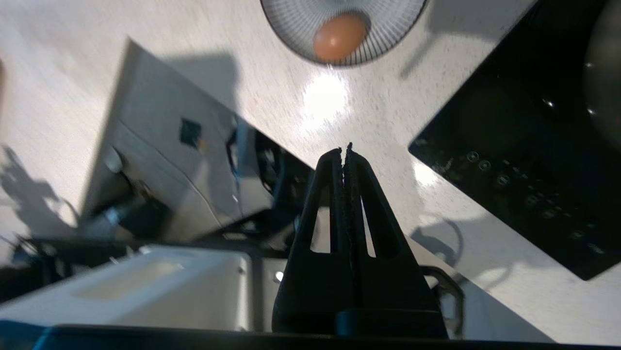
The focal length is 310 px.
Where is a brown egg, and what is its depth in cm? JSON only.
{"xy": [341, 33], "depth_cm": 33.8}
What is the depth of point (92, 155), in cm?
54.3
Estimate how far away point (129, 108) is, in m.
0.490
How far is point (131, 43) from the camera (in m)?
0.445
